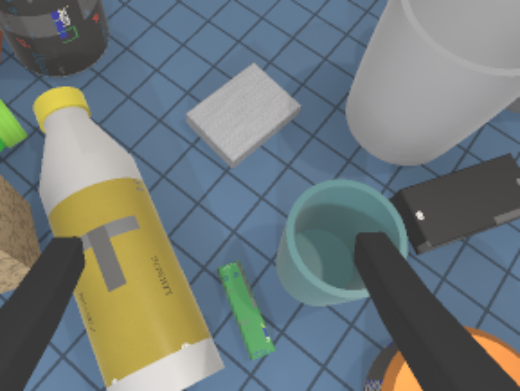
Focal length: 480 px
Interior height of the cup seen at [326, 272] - 59 mm
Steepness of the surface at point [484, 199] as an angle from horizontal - 0°
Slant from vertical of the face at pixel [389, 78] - 2°
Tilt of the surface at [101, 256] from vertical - 77°
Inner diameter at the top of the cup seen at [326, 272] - 49 mm
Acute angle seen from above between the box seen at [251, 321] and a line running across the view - 67°
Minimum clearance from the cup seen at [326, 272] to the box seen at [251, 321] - 18 mm
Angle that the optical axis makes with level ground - 69°
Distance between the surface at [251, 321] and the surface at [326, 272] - 52 mm
